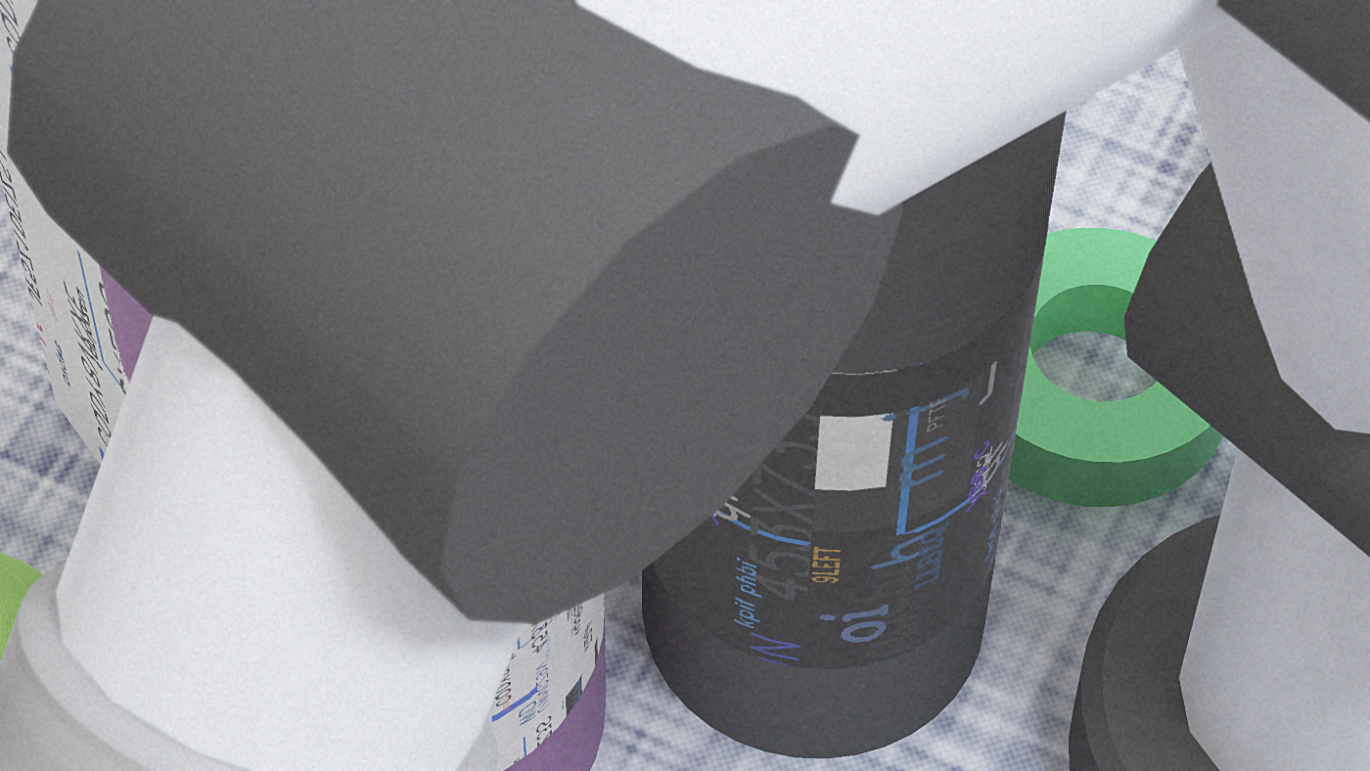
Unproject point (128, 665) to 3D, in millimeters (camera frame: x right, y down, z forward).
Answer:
(-67, 34, 438)

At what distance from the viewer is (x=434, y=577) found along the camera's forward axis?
1.371 ft

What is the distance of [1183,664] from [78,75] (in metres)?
0.38

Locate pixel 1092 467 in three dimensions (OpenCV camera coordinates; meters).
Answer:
(0.090, 0.018, 0.801)

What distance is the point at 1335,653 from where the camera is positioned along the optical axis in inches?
26.77

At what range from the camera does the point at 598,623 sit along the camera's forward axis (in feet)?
2.42

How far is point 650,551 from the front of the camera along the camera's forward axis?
0.45 m

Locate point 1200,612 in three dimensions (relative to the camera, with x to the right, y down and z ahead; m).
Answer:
(0.103, 0.045, 0.724)

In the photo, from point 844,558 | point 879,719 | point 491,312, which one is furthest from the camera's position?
point 879,719

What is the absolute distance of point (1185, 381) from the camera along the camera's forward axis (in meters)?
0.64

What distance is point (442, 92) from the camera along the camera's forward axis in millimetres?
401

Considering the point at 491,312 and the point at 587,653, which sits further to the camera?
the point at 587,653

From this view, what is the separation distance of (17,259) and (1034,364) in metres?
0.24

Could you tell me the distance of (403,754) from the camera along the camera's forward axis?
1.455ft

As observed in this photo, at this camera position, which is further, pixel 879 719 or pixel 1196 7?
pixel 879 719

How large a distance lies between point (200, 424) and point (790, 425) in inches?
2.97

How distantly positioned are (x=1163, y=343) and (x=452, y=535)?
25.7cm

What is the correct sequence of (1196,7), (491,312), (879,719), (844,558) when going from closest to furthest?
(491,312) → (1196,7) → (844,558) → (879,719)

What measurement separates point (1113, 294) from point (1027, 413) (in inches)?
1.62

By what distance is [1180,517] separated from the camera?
2.669 ft

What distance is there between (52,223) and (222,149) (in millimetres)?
330

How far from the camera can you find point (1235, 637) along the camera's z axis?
703 millimetres

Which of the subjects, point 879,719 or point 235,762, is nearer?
point 235,762
